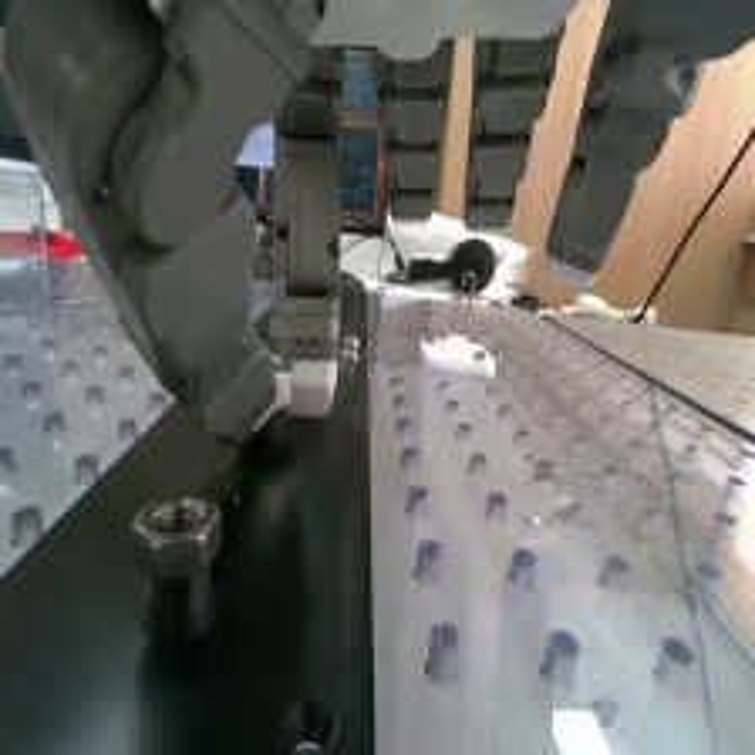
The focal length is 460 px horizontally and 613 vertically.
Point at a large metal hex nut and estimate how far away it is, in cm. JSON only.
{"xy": [176, 537], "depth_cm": 7.3}
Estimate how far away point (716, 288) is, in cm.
281.9
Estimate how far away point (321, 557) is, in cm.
9.8
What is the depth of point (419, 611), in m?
0.098
